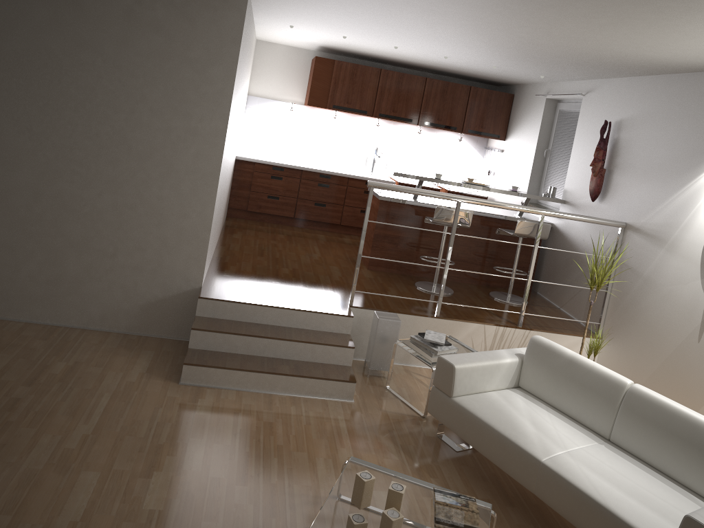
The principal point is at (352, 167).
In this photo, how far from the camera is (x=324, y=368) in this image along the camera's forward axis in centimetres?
439

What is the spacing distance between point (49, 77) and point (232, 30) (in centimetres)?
139

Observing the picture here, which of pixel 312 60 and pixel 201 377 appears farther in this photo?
pixel 312 60

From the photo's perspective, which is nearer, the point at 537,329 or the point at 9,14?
the point at 9,14

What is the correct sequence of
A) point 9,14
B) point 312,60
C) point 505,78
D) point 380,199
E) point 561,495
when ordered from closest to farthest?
point 561,495 < point 9,14 < point 380,199 < point 505,78 < point 312,60

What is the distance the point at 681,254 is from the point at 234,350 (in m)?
3.41

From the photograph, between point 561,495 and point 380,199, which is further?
point 380,199

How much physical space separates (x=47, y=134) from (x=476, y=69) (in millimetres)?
4634

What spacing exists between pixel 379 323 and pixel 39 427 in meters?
2.39

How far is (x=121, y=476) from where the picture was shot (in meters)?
3.03

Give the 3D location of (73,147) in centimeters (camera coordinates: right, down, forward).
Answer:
(-210, -15, 454)

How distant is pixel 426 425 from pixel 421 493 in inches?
48.4

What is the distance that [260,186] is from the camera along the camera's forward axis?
7732mm

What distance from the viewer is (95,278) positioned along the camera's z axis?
184 inches

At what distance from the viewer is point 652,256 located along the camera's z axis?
486cm

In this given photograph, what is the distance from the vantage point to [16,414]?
3403 mm

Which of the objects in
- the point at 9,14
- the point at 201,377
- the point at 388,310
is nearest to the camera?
the point at 201,377

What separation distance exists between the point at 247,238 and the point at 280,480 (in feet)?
12.1

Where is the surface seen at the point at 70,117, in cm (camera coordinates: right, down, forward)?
(-211, -37, 452)

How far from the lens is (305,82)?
831cm

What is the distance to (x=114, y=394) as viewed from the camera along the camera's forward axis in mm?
3795

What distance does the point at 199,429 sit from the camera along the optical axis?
3581mm

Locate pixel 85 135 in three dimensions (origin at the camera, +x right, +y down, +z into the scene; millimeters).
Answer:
(-2012, -246, 4546)
